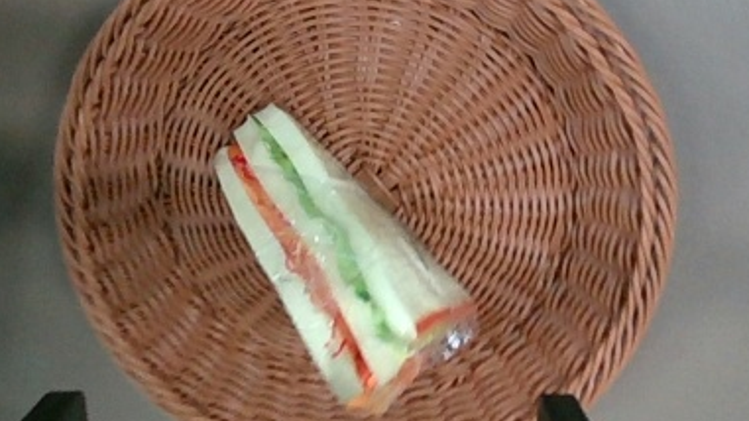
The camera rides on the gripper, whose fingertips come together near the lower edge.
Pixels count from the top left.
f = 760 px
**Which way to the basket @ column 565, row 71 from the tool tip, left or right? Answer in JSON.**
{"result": "right"}

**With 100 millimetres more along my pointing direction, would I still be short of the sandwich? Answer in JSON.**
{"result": true}

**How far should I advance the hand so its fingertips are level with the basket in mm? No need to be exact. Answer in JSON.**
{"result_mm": 204}

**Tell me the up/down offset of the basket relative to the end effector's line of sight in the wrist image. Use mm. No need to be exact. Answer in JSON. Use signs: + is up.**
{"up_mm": 60}

